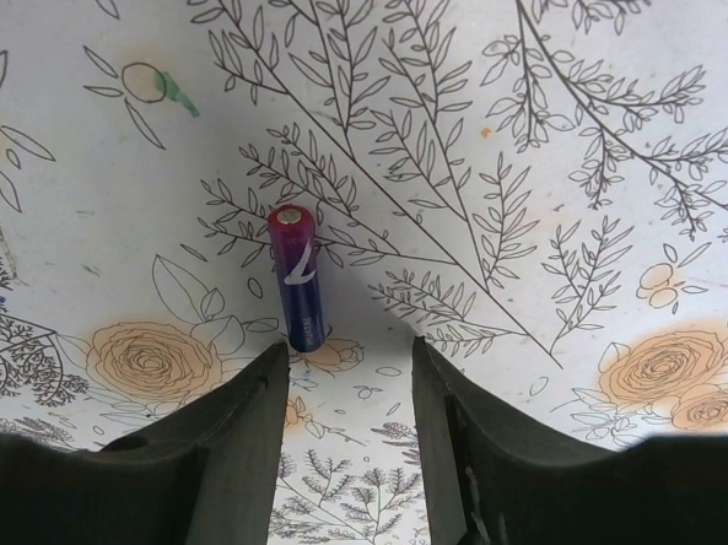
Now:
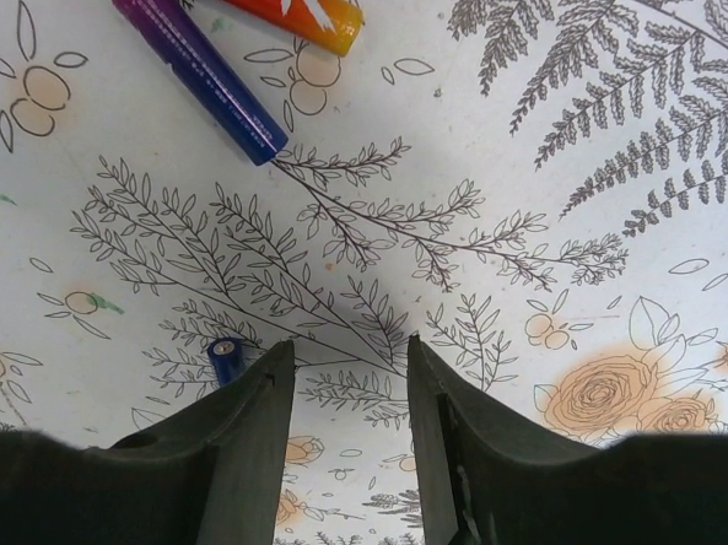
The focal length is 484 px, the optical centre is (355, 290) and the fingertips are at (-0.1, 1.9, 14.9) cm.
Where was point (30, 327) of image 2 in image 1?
[55, 97]
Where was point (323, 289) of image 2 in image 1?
[464, 160]
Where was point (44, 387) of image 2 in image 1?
[47, 194]
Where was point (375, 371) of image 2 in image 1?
[465, 282]
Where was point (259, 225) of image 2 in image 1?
[433, 43]
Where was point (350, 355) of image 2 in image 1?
[449, 255]
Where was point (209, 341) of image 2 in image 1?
[292, 191]
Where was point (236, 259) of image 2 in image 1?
[380, 84]
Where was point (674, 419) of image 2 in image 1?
[709, 408]
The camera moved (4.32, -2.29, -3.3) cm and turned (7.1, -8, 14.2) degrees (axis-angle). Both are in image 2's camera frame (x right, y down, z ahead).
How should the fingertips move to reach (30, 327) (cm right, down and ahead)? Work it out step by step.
In image 1: (55, 97)
Lens distortion: small
With the camera's turn undone = (55, 97) rotated by (-7.1, 8, -14.2) degrees = (122, 237)
Parallax in x = 122 - 30 = 92 px
Pixels from centre = 122 - 355 = -233 px
Depth = (focal length * move right - pixels from centre * move ahead) / parallax = (484 * 4.32 - (-233) * (-3.3)) / 92 = (2090.88 - 768.9) / 92 = 1321.98 / 92 = 14.4 cm
Right of the camera = (x - centre x) * depth / focal length = (30 - 355) * 14.4 / 484 = -9.7 cm
Down from the camera = (y - centre y) * depth / focal length = (327 - 290) * 14.4 / 484 = 1.1 cm
Offset = (right, down, depth) - fingertips = (-9.7, 1.1, 14.4) - (-0.1, 1.9, 14.9) = (-9.6, -0.8, -0.5) cm
If I closed now, would that point be between the fingertips? no
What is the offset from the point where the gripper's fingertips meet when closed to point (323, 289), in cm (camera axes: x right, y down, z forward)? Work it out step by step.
In image 1: (464, 160)
Lens distortion: small
With the camera's turn undone = (464, 160) rotated by (-7.1, 8, -14.2) degrees = (504, 187)
Parallax in x = 504 - 323 = 181 px
Pixels from centre = 504 - 355 = 149 px
Depth = (focal length * move right - pixels from centre * move ahead) / parallax = (484 * 4.32 - 149 * (-3.3)) / 181 = (2090.88 - (-491.7)) / 181 = 2582.58 / 181 = 14.3 cm
Right of the camera = (x - centre x) * depth / focal length = (323 - 355) * 14.3 / 484 = -0.9 cm
Down from the camera = (y - centre y) * depth / focal length = (289 - 290) * 14.3 / 484 = 0.0 cm
Offset = (right, down, depth) - fingertips = (-0.9, 0.0, 14.3) - (-0.1, 1.9, 14.9) = (-0.8, -1.9, -0.6) cm
If I closed now, would that point be between the fingertips? maybe
